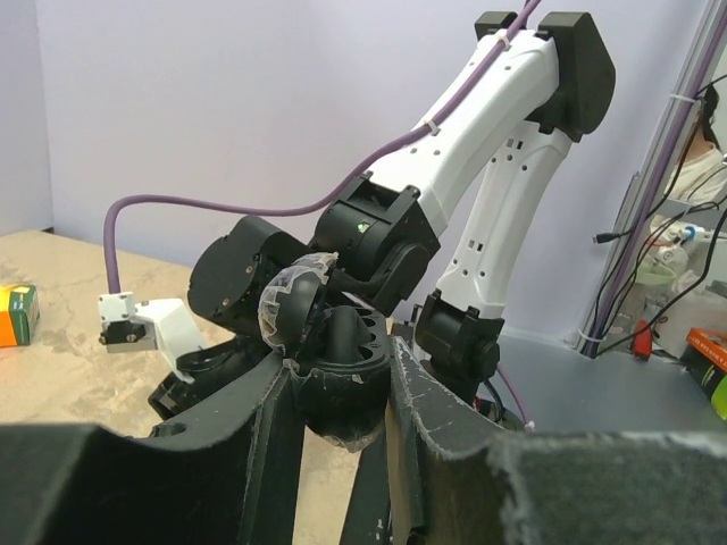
camera distance difference pixel (1, 164) vs pixel (202, 369) (centimetres): 42.7
pixel (1, 164) distance from pixel (270, 58) (centimetres): 49.0
pixel (334, 135) depth from viewpoint (centimetres): 72.2
real distance pixel (334, 135) to pixel (202, 369) (centimetres): 51.1
pixel (648, 342) z-depth (centimetres): 78.2
pixel (617, 73) depth (centimetres): 62.7
